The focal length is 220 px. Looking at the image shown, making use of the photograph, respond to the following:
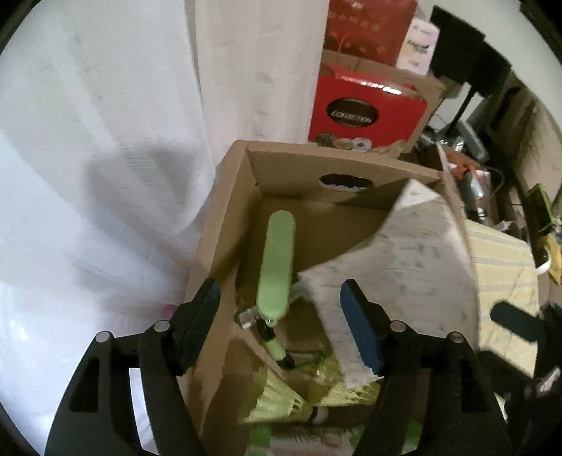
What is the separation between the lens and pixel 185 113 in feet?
0.398

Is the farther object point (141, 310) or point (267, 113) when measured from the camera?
point (141, 310)

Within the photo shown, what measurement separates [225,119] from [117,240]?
0.141 meters

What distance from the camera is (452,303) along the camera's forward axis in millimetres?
121

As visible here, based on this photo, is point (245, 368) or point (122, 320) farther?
point (122, 320)

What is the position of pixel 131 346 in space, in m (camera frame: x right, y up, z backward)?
(-0.061, -0.048, -0.064)

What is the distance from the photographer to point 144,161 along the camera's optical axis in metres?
0.120

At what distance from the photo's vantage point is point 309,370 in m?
0.183

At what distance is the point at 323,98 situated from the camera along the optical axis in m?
0.382

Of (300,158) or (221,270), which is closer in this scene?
(221,270)

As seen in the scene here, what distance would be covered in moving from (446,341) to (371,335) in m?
0.034

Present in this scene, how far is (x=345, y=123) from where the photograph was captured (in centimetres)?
43.2

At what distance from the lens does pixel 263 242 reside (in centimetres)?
24.6

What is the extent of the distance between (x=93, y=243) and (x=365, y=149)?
22.02 inches

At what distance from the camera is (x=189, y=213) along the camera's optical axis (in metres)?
0.196

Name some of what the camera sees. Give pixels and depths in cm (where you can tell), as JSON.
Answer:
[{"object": "white curtain", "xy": [103, 139], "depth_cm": 8.5}, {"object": "open cardboard box", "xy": [242, 196], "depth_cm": 19.9}, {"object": "yellow checked cloth", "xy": [501, 267]}, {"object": "white patterned paper pack", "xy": [405, 253], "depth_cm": 15.3}]

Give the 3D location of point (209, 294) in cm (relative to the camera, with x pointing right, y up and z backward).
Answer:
(-3.5, -3.2, -10.0)

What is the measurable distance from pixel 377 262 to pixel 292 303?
10.0 centimetres
